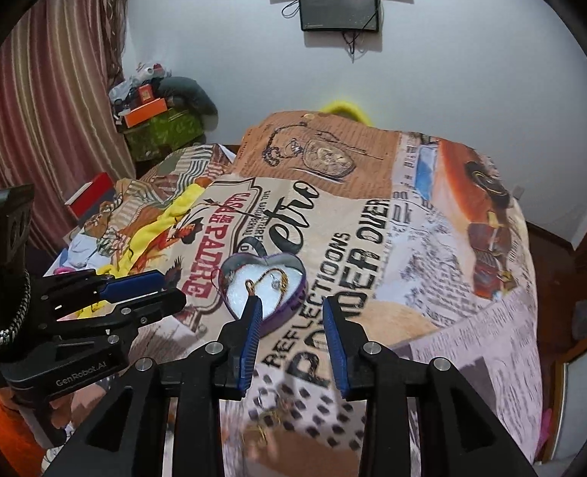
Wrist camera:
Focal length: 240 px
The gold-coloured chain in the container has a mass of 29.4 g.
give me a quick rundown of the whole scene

A bedroom with a bed against a pale wall, covered in a bedspread printed with text and pictures. A purple container with jewelry in it sits on the bed, and clothes and other items are piled along the left side near a striped curtain. Black robot gripper parts fill the foreground.

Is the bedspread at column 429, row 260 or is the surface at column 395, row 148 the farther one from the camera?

surface at column 395, row 148

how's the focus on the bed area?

Mostly sharp and clear

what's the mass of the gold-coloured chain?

The gold-coloured chain has a mass of 29.4 g.

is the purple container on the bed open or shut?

It's open, with its contents visible from above.

